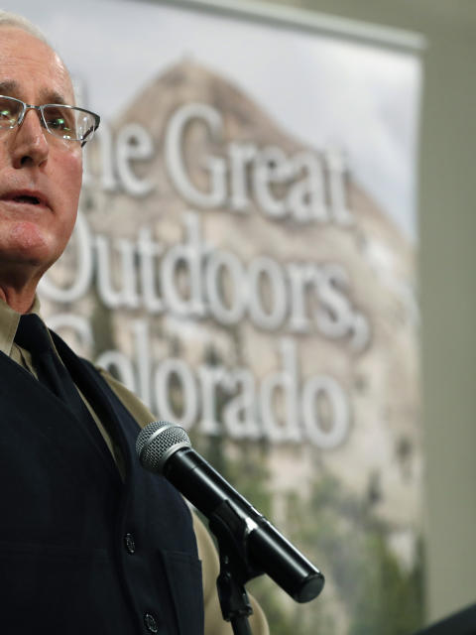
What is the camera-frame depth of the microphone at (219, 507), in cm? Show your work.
Edge pixels: (144, 427), (312, 600)
Actual size across the line of sight ≈ 20.4 cm
Size in the image = √((312 - 144)² + (600 - 427)²) = 241 px
Focal length ≈ 3780 px
Depth = focal length · actual size / size in the image = 3780 · 20.4 / 241 = 320.0 cm
